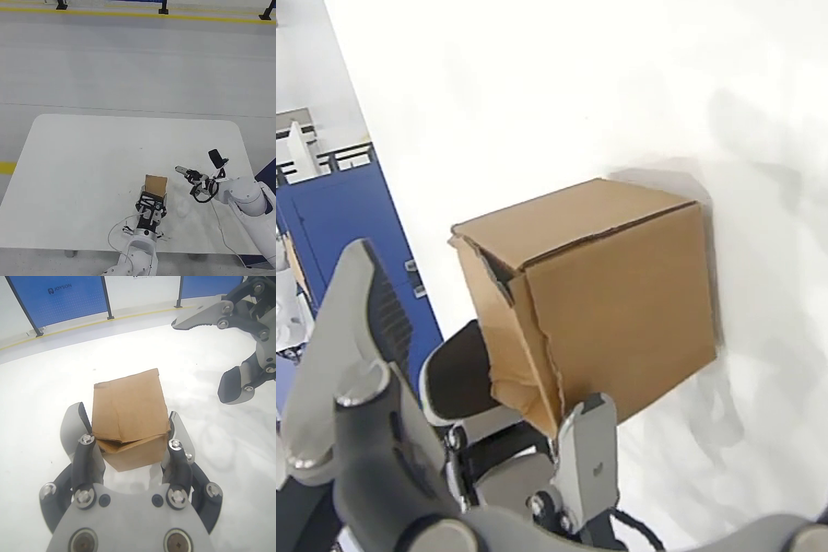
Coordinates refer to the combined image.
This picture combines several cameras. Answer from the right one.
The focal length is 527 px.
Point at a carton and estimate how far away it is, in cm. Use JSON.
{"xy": [613, 302], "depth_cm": 20.0}
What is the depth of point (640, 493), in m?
0.368
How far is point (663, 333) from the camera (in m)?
0.219
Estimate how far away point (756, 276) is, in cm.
21.4
